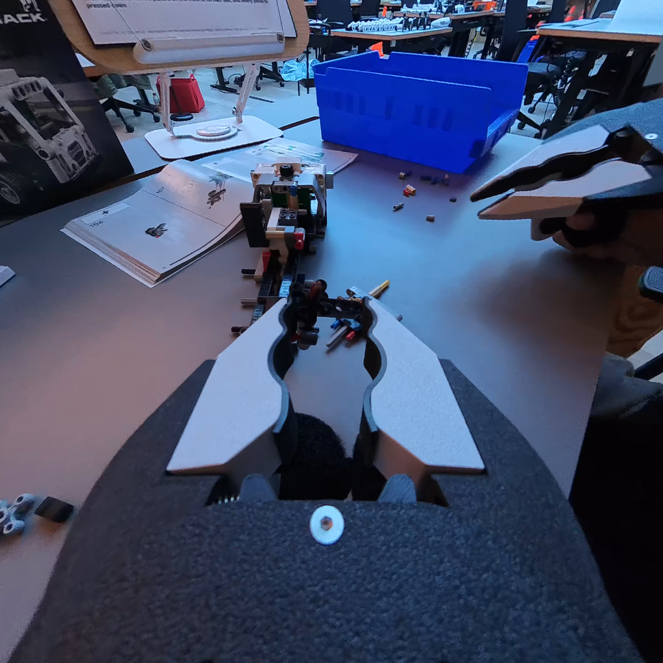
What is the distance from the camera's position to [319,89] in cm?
45.4

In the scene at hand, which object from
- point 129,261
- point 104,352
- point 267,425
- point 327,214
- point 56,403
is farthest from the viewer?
point 327,214

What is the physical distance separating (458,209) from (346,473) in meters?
0.35

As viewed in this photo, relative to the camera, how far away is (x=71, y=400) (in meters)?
0.19

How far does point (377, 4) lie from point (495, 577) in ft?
21.11

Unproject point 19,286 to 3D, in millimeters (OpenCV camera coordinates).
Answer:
(-292, -42, 260)

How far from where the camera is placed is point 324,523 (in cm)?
5.2

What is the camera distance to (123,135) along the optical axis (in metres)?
2.66

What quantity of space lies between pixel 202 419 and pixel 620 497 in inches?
9.64

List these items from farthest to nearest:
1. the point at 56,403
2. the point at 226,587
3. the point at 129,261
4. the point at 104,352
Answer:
1. the point at 129,261
2. the point at 104,352
3. the point at 56,403
4. the point at 226,587

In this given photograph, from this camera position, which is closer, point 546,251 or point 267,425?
point 267,425

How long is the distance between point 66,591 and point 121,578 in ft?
0.04

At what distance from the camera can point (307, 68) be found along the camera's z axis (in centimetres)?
244.5

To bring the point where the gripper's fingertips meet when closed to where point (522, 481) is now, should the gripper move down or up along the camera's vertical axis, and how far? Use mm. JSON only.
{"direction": "down", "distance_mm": 47}

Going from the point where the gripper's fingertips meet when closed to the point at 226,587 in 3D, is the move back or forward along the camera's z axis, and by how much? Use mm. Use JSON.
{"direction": "back", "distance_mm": 110}

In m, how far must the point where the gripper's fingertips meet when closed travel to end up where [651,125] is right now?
0.27

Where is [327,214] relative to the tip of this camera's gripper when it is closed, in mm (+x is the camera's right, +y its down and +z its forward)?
(-5, -131, 194)

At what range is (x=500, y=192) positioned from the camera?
0.24 metres

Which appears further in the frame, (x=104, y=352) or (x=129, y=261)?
(x=129, y=261)

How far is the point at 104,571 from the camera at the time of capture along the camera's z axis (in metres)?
0.05

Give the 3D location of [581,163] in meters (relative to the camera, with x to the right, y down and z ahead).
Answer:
(0.198, -0.133, 0.220)

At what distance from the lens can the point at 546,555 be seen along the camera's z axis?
49 millimetres

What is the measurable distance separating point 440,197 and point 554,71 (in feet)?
10.42

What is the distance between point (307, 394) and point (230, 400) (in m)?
0.12

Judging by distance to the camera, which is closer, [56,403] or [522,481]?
[522,481]

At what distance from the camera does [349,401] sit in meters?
0.19

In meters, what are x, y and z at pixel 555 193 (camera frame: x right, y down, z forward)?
(0.164, -0.101, 0.204)
